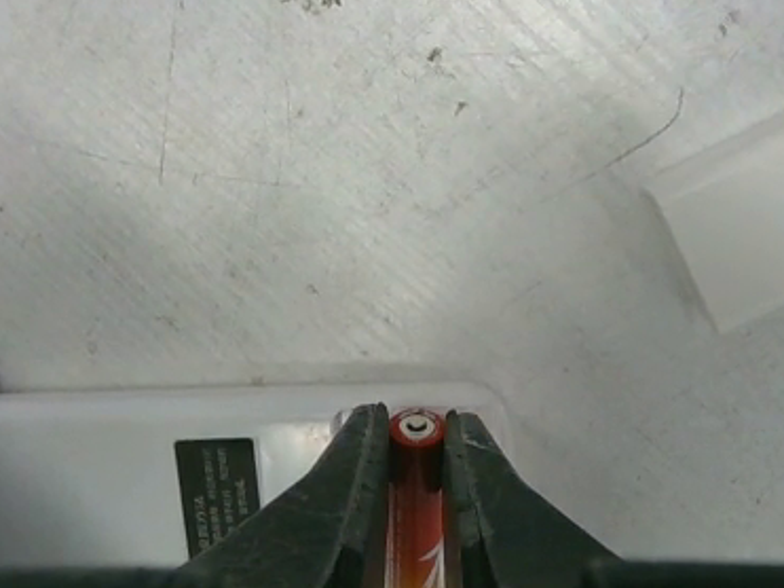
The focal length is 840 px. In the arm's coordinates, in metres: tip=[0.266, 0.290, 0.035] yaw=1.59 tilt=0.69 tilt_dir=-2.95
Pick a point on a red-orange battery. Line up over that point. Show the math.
Red-orange battery: pixel (415, 430)
Going straight down, the gripper lands at: (414, 431)
Gap right in the picture ~ 0.001 m
Gap up in the picture ~ 0.001 m
Picture right, in the arm's axes = (cos(yaw), sin(yaw)) = (cos(1.59), sin(1.59)) = (-0.019, 1.000)
Picture up, in the arm's axes = (-sin(yaw), cos(yaw)) = (-1.000, -0.019)
Move = gap right * picture right + gap up * picture up = 0.001 * (-0.019, 1.000) + 0.001 * (-1.000, -0.019) = (-0.001, 0.001) m
Target = tip + move = (0.266, 0.290) + (-0.001, 0.001) = (0.265, 0.291) m
Length of the move = sqrt((-0.001)**2 + 0.001**2) = 0.001 m
Lined up before the move (within 0.02 m)? 0.001 < 0.02, so yes
